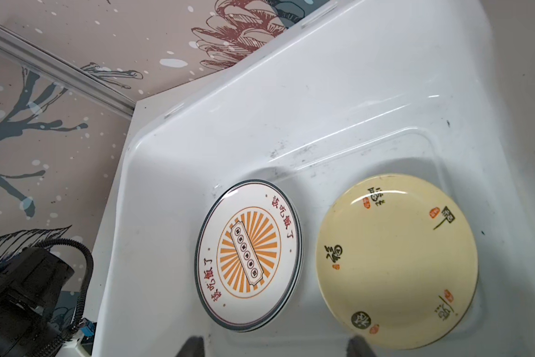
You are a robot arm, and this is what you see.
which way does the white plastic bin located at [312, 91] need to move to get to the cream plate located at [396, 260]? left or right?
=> right
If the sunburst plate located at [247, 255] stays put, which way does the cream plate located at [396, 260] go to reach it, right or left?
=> left
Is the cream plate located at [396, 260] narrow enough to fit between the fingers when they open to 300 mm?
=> yes
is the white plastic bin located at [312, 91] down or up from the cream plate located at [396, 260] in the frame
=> up
